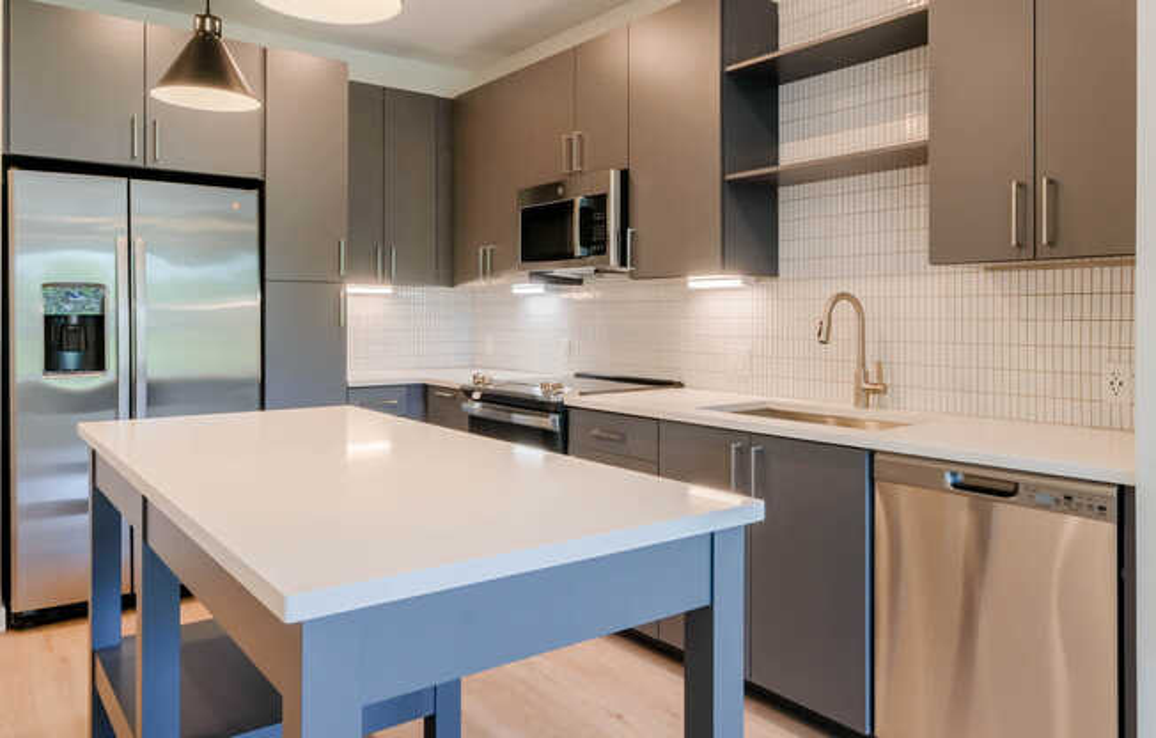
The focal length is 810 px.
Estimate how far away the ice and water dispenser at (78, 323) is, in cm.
318.0
